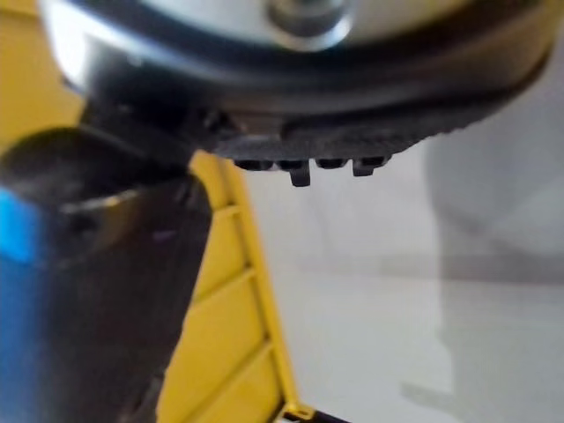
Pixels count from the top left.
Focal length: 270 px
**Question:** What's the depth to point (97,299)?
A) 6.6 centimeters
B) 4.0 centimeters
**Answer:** B)

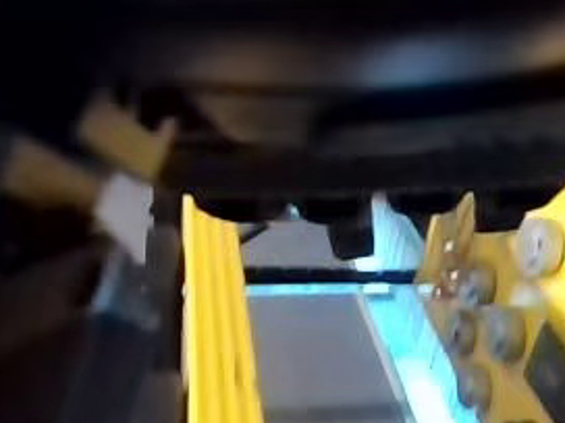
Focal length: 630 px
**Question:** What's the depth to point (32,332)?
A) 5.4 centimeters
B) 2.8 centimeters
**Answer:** A)

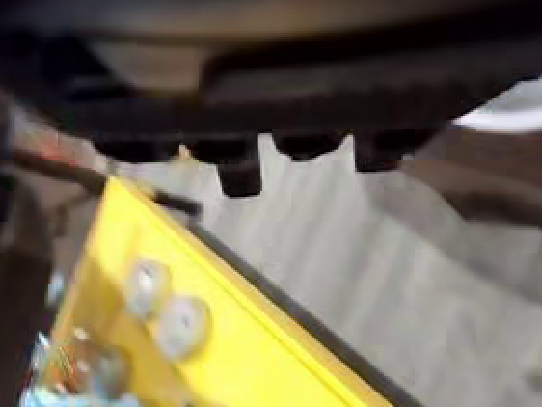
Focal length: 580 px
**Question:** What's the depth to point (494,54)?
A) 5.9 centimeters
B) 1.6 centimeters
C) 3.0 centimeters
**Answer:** A)

